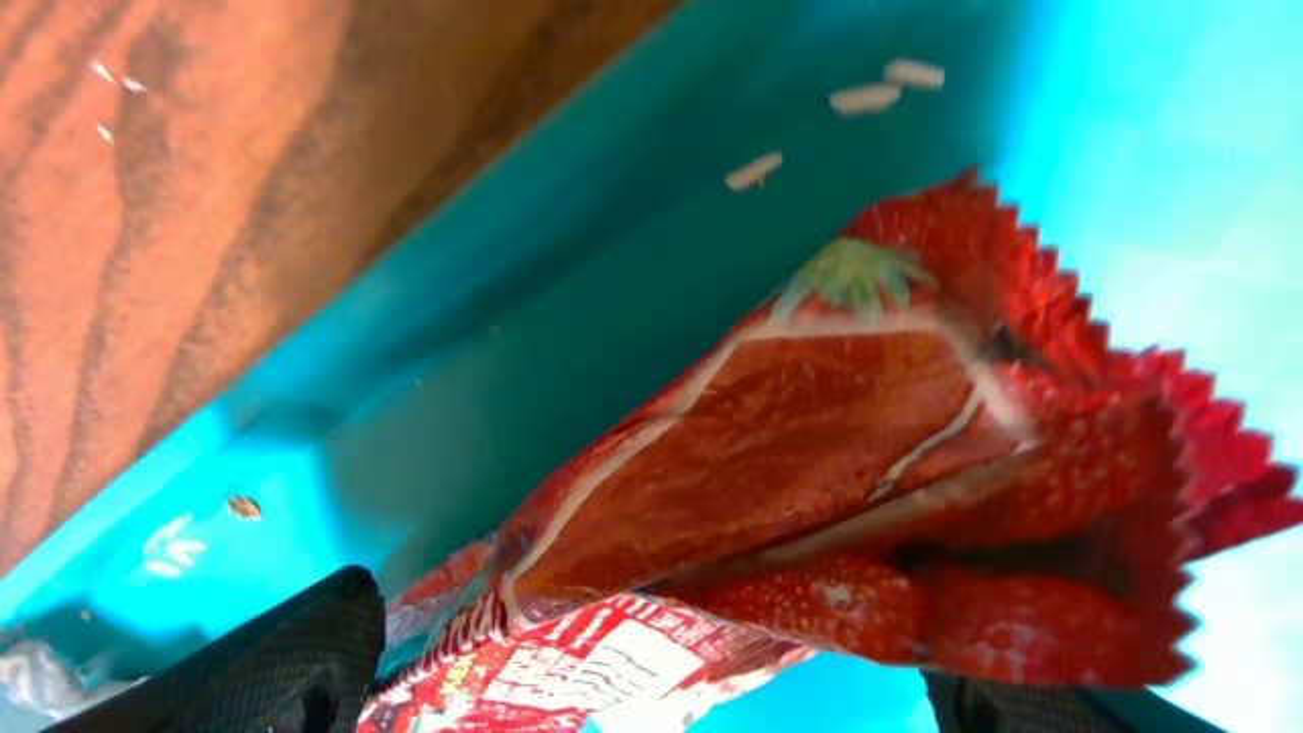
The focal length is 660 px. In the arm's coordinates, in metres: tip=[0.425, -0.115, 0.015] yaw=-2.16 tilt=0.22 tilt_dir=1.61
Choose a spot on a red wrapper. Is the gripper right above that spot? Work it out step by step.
Red wrapper: pixel (921, 487)
Where the gripper would land: (647, 602)
Error right in the image ≈ 0.028 m
Error up in the image ≈ 0.038 m
Image right, in the arm's axes = (cos(yaw), sin(yaw)) = (cos(-2.16), sin(-2.16)) = (-0.556, -0.831)
Image up, in the arm's axes = (-sin(yaw), cos(yaw)) = (0.831, -0.556)
Move = error right × image right + error up × image up = 0.028 × (-0.556, -0.831) + 0.038 × (0.831, -0.556) = (0.016, -0.044) m
Goal = tip + move = (0.425, -0.115) + (0.016, -0.044) = (0.441, -0.159) m
Distance to move = √(0.016² + (-0.044)²) = 0.047 m
Lined up (within 0.02 m)? 0.047 ≥ 0.02, so no
